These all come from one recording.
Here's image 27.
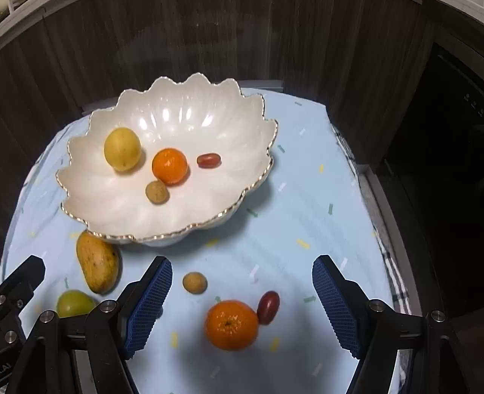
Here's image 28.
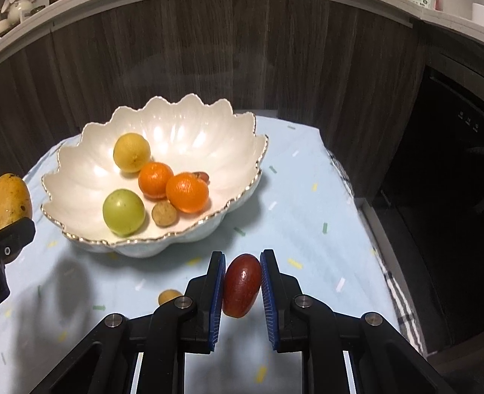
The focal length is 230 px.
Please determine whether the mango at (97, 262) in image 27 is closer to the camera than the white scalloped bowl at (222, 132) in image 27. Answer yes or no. yes
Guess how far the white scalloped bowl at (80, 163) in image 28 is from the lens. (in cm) 27.2 cm
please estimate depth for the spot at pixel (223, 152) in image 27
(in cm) 31.2 cm
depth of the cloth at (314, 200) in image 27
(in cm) 26.7 cm
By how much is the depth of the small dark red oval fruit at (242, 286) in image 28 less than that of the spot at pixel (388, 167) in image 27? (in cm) 58.5 cm
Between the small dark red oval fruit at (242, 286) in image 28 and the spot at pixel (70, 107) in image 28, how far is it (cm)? 68.3 cm
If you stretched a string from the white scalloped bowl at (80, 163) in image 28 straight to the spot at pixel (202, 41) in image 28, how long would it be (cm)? 36.1 cm
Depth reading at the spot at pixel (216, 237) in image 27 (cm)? 24.8 cm
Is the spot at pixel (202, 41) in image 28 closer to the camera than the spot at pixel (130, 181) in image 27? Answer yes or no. no
